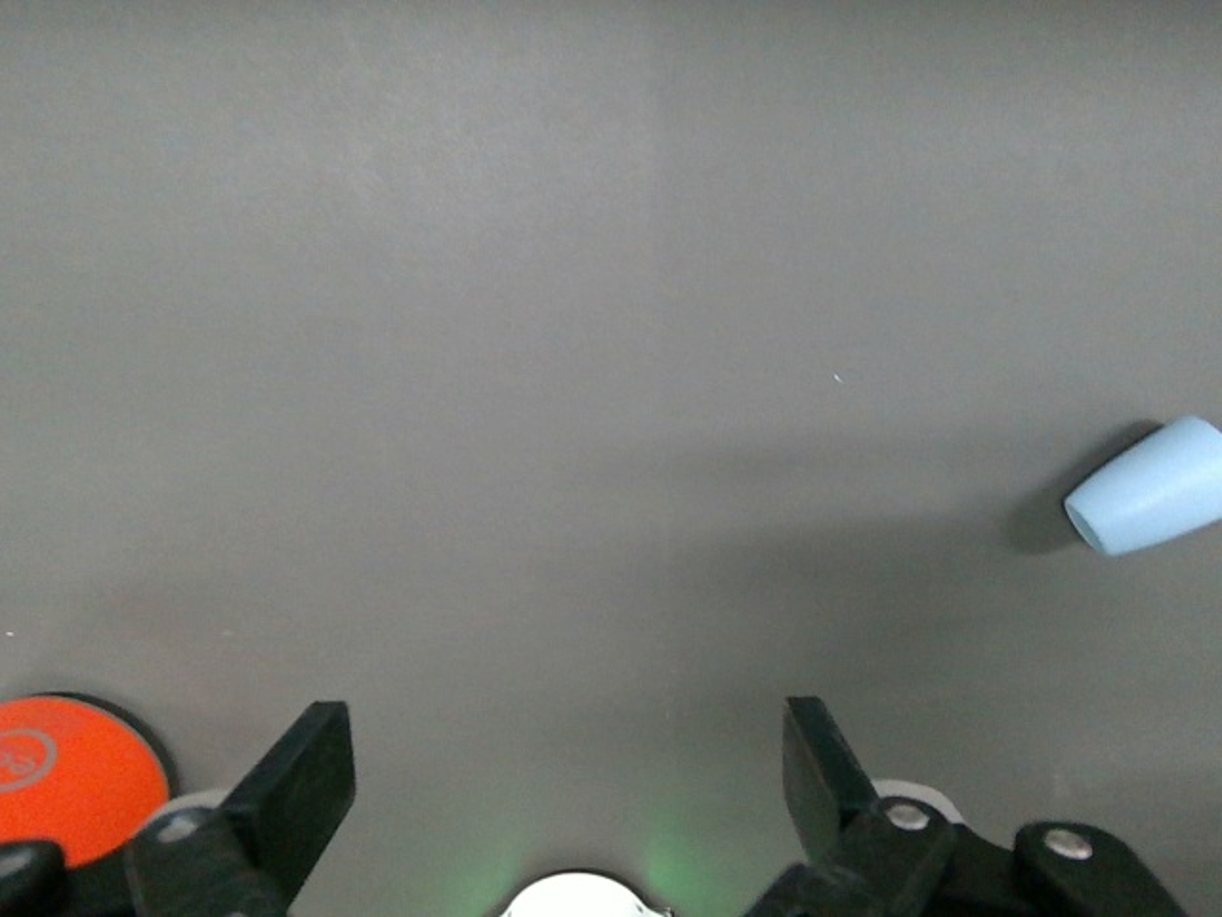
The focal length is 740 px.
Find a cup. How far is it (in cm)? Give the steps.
Location: (1150, 490)
Endpoints: (1130, 446), (1173, 540)
Span in pixels = √((1173 − 1130)² + (540 − 446)²) = 103 px
Physical span ≈ 7.4 cm
Depth = focal length × physical span / span in pixels = 740 × 7.4 / 103 = 53.2 cm
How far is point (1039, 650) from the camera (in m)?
0.639
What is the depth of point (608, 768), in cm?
66.6
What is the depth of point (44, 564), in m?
0.608
